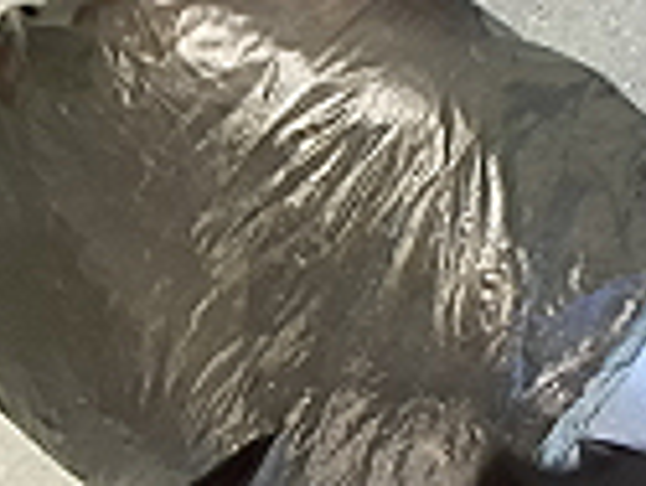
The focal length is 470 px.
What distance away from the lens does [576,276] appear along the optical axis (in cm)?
13.2

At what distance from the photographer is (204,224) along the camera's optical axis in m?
0.169

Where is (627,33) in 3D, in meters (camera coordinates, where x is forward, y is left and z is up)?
(0.452, -0.305, 0.210)

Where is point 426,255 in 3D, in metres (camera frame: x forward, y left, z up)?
(0.143, -0.032, -0.004)

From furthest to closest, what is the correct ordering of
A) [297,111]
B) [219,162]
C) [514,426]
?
1. [219,162]
2. [297,111]
3. [514,426]

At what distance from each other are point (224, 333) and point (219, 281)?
0.060ft

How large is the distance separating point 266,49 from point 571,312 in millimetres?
118

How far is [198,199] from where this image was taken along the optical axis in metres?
0.171

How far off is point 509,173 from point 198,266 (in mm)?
107

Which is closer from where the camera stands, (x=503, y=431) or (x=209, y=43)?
(x=503, y=431)

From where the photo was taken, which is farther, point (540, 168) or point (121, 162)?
point (121, 162)

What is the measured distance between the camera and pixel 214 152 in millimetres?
171

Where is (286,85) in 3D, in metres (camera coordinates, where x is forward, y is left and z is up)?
(0.142, 0.011, 0.048)

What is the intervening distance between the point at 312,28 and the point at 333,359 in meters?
0.101

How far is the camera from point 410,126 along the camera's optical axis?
15.2 cm

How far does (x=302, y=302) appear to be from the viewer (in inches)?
6.03

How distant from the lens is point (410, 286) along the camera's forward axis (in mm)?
142

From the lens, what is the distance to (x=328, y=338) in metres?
0.146

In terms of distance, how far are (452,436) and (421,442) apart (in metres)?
0.016

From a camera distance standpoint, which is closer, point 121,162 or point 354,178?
point 354,178

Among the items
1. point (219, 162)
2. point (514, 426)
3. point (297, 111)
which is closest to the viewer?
point (514, 426)

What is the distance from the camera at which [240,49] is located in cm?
14.5

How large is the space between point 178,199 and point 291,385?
0.078m
